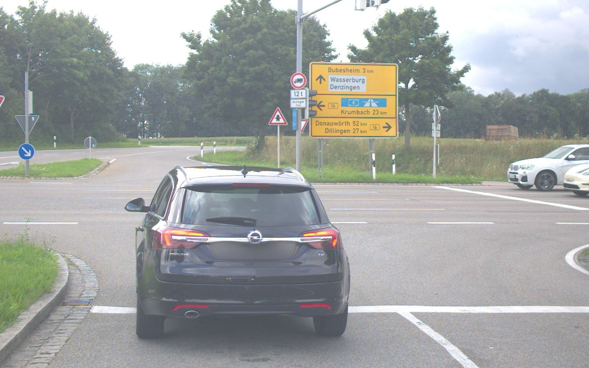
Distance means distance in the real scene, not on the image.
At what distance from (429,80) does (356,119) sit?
1676 cm

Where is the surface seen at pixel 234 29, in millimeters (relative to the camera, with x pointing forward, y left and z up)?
(71526, 3957, 10221)

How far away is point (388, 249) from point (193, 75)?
2122 inches

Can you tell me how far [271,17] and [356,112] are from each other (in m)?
31.1

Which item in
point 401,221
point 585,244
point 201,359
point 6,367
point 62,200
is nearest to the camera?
point 6,367

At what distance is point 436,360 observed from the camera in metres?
8.44

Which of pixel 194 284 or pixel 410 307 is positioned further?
pixel 410 307

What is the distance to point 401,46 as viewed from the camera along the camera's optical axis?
56.1 meters

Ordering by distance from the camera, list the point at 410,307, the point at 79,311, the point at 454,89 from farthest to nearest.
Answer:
the point at 454,89 > the point at 410,307 > the point at 79,311

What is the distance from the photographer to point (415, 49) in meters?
56.0

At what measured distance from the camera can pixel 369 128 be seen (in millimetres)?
40592

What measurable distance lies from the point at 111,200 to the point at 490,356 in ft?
66.3

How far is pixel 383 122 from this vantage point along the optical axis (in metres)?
40.6

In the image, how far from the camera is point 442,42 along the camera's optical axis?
185ft

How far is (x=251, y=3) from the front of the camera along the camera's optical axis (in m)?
71.3

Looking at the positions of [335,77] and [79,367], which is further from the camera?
[335,77]

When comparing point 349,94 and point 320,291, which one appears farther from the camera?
point 349,94

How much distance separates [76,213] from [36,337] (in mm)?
14872

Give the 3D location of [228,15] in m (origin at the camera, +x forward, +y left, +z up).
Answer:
(72.05, 4.42, 11.19)

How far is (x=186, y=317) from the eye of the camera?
27.4 ft

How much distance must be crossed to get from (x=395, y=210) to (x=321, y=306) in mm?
18650

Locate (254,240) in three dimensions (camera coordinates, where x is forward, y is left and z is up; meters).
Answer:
(8.45, 0.31, -0.44)

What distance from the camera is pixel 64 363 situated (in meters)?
8.08
